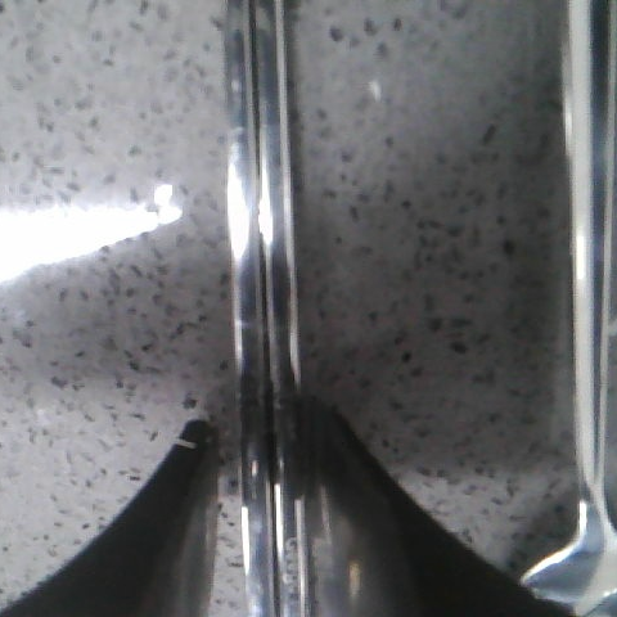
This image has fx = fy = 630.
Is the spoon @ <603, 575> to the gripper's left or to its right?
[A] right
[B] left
[A] right
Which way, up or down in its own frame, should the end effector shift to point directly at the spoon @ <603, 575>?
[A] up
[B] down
[B] down
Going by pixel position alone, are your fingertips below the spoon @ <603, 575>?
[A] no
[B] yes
[A] no
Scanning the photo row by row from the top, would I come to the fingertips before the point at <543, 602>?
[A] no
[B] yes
[B] yes
